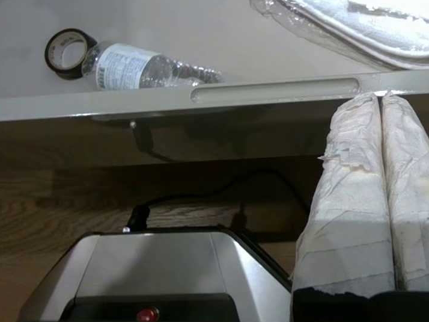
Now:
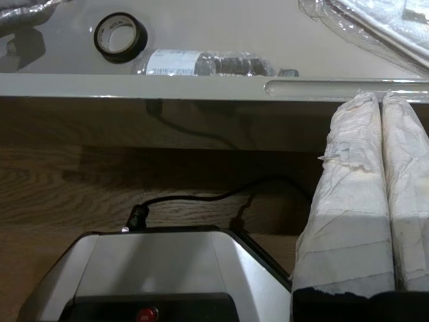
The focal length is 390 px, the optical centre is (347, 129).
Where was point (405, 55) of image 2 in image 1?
[354, 47]
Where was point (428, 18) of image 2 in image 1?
[372, 9]
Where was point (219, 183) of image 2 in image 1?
[195, 195]
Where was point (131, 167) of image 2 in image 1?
[105, 187]
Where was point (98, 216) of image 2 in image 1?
[74, 239]
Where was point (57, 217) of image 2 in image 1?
[32, 244]
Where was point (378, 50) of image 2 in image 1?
[329, 48]
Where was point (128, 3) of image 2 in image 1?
[80, 21]
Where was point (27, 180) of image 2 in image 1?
out of view
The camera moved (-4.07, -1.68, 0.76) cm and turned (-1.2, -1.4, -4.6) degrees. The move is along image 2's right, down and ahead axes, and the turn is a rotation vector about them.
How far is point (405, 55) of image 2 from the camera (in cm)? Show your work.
Same point in image 1: (354, 47)
Lens distortion: small
With the camera's turn undone = (354, 47) rotated by (1.2, 1.4, 4.6) degrees = (371, 40)
Shift in x = 371 − 405 = -34 px
Pixels from centre = 371 − 347 = 24 px
Depth = (focal length × move right − pixels from centre × move ahead) / shift = (390 × (-4.07) − 24 × 0.76) / (-34) = (-1587.3 − 18.24) / (-34) = -1605.54 / (-34) = 47.2 cm
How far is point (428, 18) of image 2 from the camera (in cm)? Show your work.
Same point in image 1: (372, 9)
Lens distortion: small
With the camera's turn undone = (372, 9) rotated by (1.2, 1.4, 4.6) degrees = (392, 3)
Shift in x = 392 − 428 = -36 px
Pixels from centre = 392 − 347 = 45 px
Depth = (focal length × move right − pixels from centre × move ahead) / shift = (390 × (-4.07) − 45 × 0.76) / (-36) = (-1587.3 − 34.2) / (-36) = -1621.5 / (-36) = 45.0 cm
